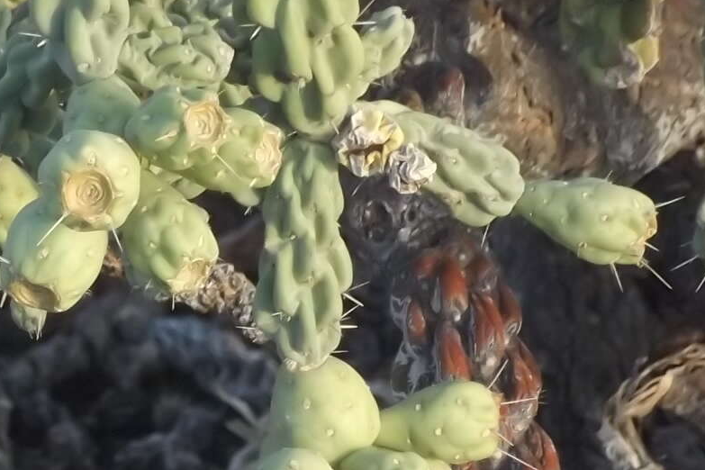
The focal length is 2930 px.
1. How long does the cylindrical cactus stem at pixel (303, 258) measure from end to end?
6 centimetres
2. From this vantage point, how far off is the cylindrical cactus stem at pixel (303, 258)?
73 centimetres
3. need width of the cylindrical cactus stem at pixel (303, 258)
2 centimetres
